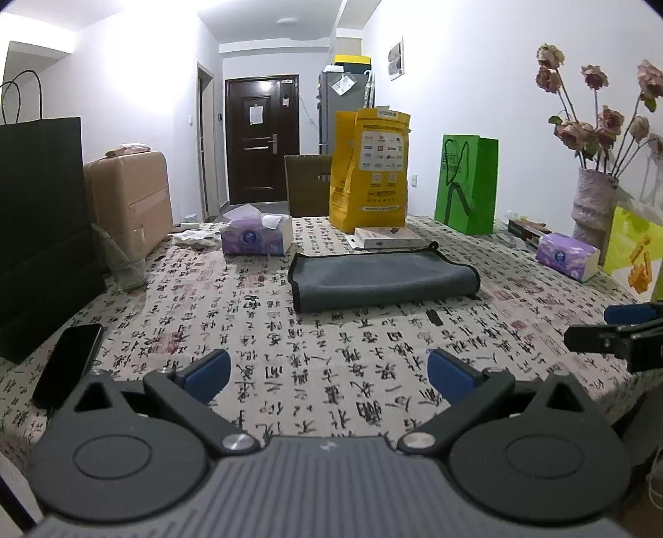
Which of the two, the surface at (123,243) or the surface at (132,353), is further from the camera?
Answer: The surface at (123,243)
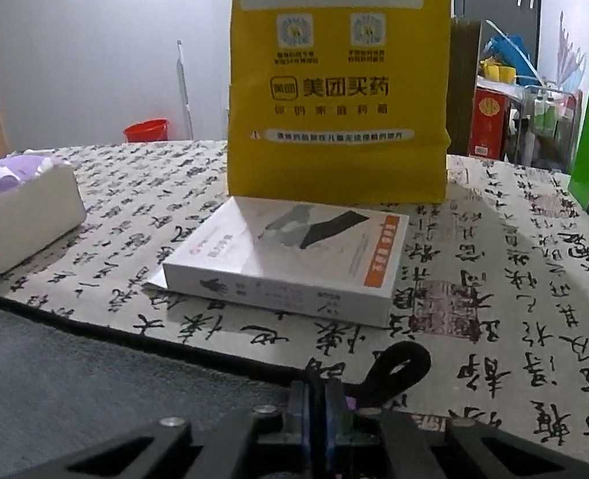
Which of the two, the surface at (194,0) or the surface at (568,259), is further from the camera?
Answer: The surface at (194,0)
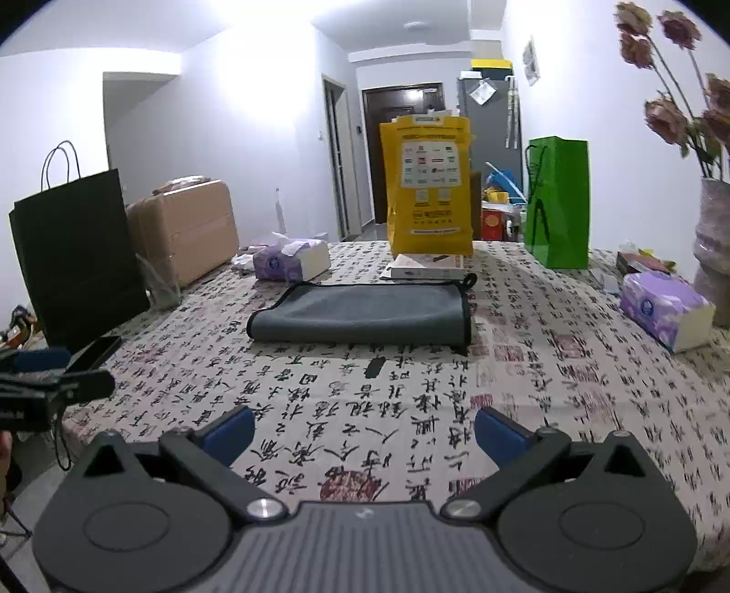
Which of the two, the surface at (164,121) or the surface at (393,86), is further from the camera?
Answer: The surface at (393,86)
